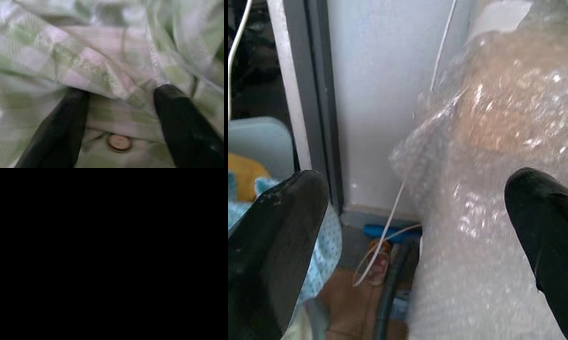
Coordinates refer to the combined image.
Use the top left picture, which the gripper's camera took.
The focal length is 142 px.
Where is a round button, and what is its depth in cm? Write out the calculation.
Location: (119, 142)
Opposite edges: (107, 142), (131, 142)
Apparent size = 131 − 107 = 24 px
Actual size ≈ 1.5 cm
Depth = focal length × actual size / apparent size = 142 × 1.5 / 24 = 8.9 cm
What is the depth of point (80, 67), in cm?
7.7
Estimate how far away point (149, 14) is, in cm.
10.2
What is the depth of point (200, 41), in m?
0.079
